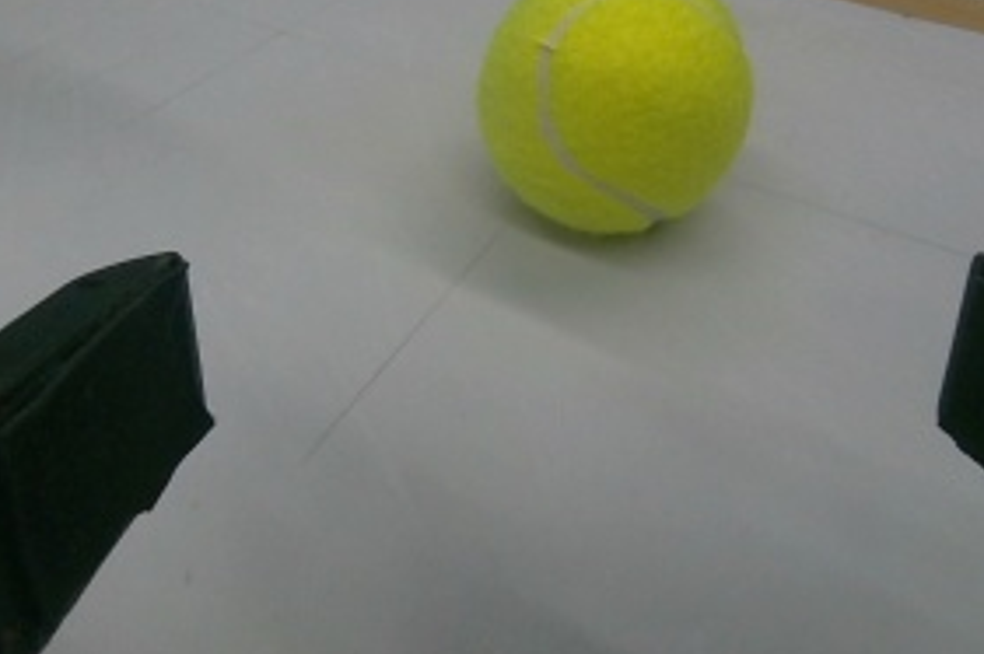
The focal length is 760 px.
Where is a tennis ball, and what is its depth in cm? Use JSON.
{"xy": [618, 78], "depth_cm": 15.8}
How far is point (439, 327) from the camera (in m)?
0.175
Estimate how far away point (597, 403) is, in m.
0.161
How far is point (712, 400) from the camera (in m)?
0.163
